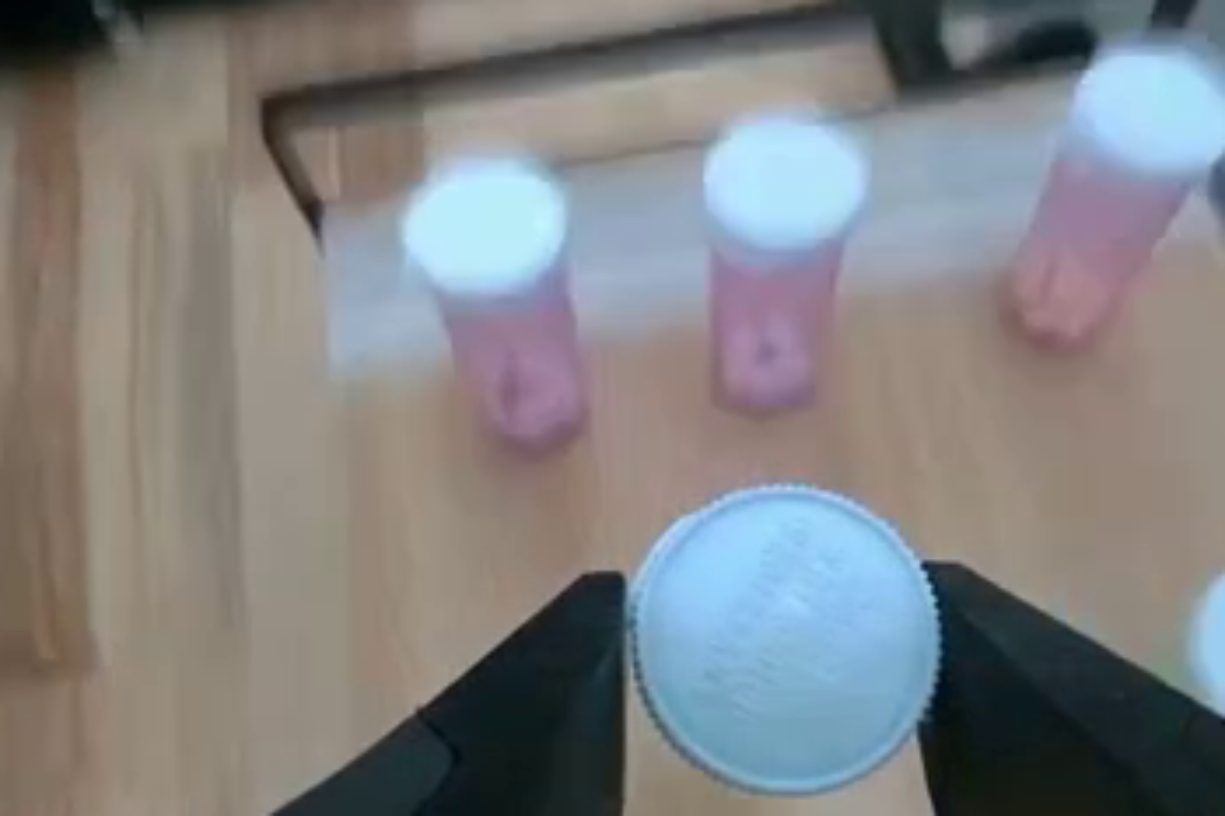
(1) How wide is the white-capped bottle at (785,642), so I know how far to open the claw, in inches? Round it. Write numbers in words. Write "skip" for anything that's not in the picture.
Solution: One inch
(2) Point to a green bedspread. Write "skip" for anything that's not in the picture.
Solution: skip
